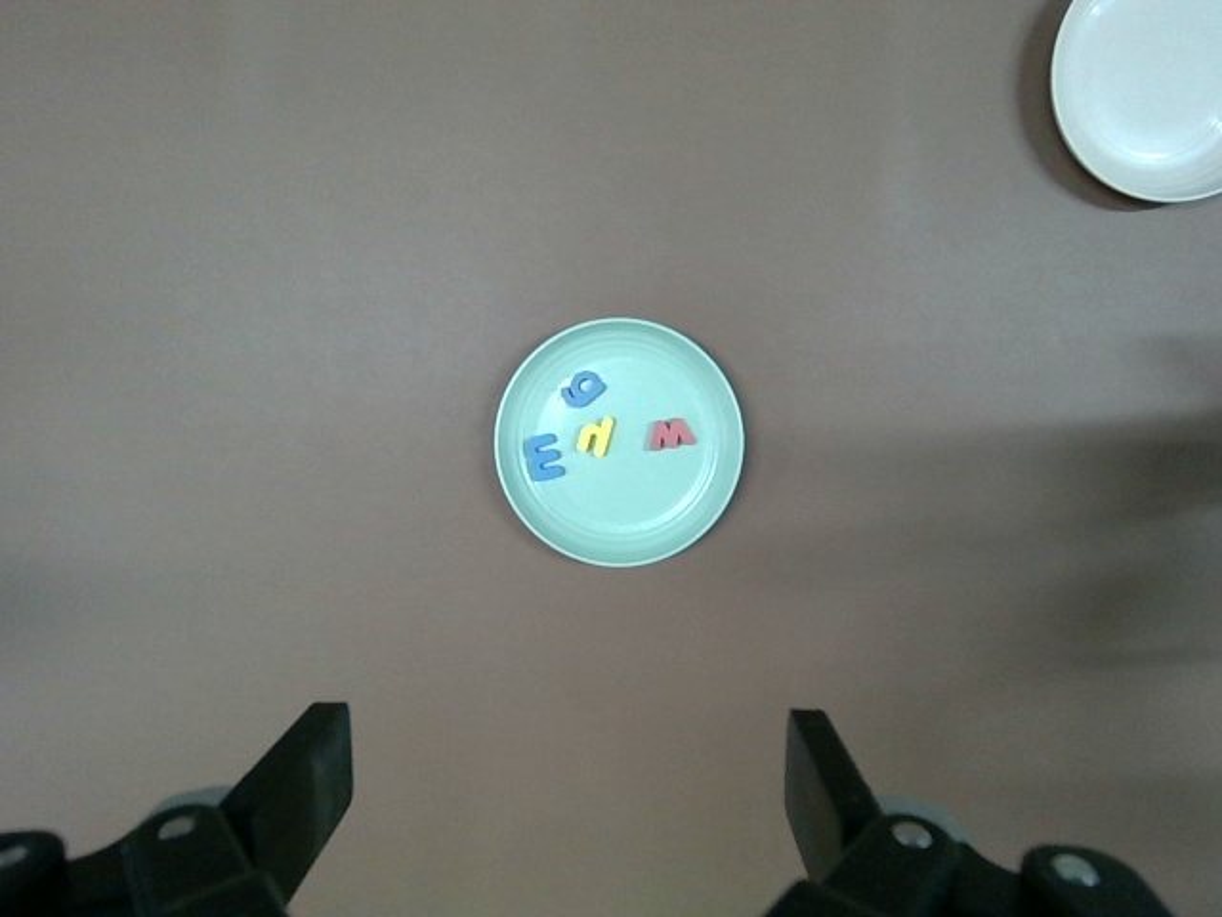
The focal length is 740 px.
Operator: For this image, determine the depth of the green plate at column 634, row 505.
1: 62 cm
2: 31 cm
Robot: 1
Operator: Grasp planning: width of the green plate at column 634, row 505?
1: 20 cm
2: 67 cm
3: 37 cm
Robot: 1
